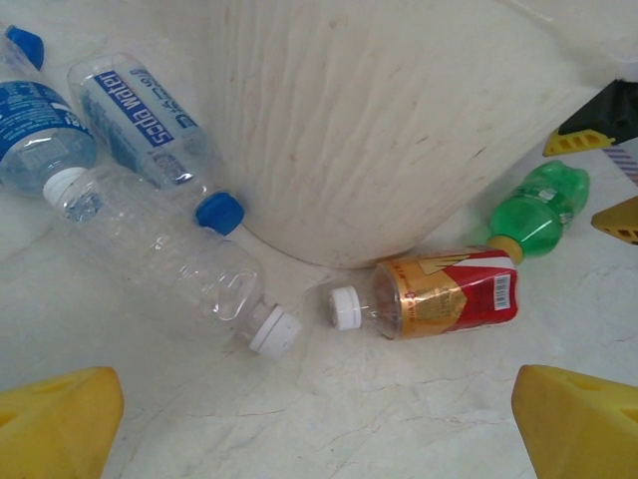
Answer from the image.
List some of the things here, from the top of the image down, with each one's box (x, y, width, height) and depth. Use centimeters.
- large white container: [209, 0, 406, 267], 19.2 cm
- clear plastic bottle: [0, 36, 96, 160], 23.9 cm
- clear plastic bottle: [68, 53, 176, 182], 27.0 cm
- green plastic bottle: [487, 160, 103, 103], 33.8 cm
- clear plastic bottle: [43, 162, 258, 195], 22.9 cm
- orange red labeled bottle: [330, 246, 187, 93], 26.8 cm

